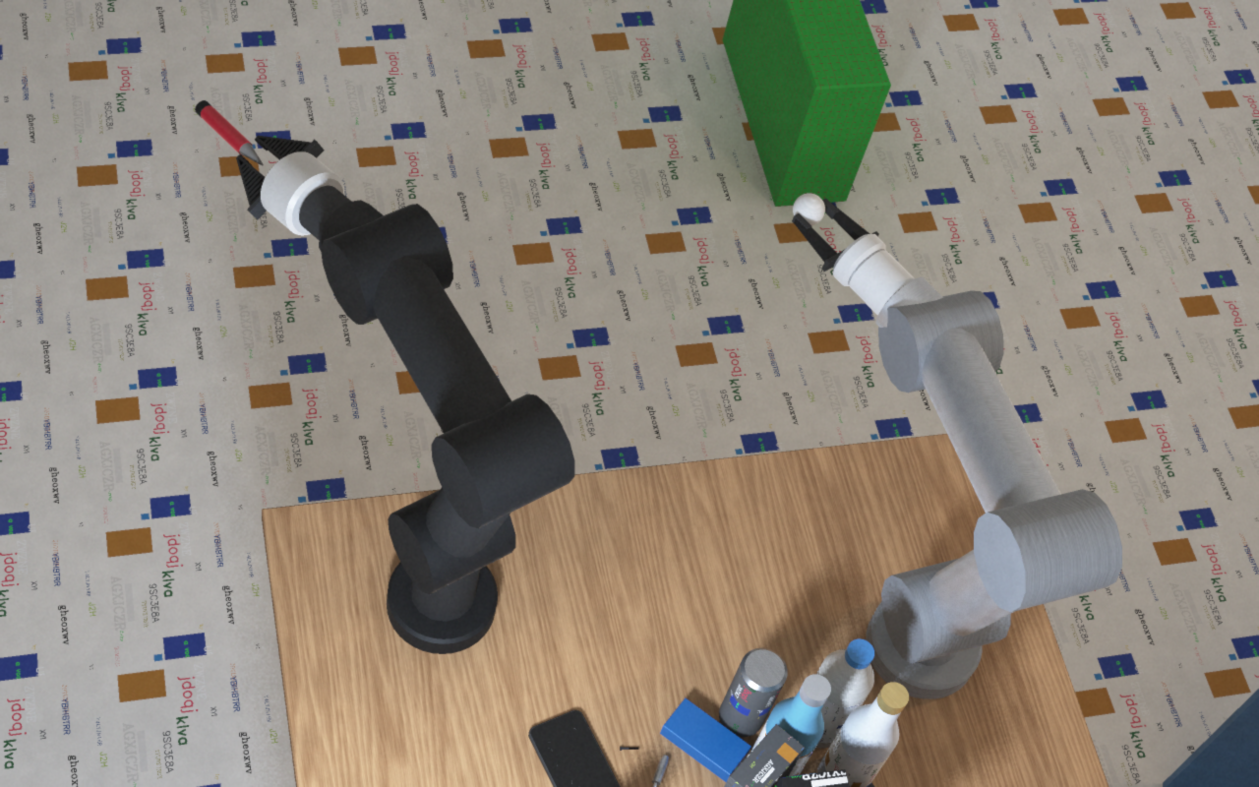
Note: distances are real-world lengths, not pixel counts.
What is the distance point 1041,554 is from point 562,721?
1.954 feet

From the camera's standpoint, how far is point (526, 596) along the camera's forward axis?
226.7cm

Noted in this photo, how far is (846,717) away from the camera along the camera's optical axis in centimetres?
214.8

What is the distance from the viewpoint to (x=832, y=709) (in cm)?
213.2

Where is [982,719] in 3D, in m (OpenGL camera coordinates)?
(0.417, -0.386, -2.269)

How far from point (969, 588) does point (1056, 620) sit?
143.3 centimetres

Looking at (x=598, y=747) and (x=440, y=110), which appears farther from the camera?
(x=440, y=110)

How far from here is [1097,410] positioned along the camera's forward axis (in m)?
3.692

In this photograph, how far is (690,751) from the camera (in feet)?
7.142

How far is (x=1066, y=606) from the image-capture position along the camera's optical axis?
3.443m

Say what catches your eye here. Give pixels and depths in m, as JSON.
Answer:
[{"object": "ball", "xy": [809, 208], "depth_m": 2.344}, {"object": "can", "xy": [752, 692], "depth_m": 2.108}]

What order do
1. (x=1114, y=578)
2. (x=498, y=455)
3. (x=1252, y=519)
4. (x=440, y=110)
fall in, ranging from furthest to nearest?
(x=440, y=110), (x=1252, y=519), (x=1114, y=578), (x=498, y=455)

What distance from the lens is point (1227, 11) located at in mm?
4368

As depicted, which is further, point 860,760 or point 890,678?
point 890,678

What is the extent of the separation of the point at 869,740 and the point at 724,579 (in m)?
0.332

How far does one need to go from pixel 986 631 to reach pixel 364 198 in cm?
189.1

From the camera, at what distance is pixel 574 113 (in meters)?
3.905

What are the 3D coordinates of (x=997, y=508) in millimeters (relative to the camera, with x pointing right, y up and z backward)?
(384, -119, -1998)
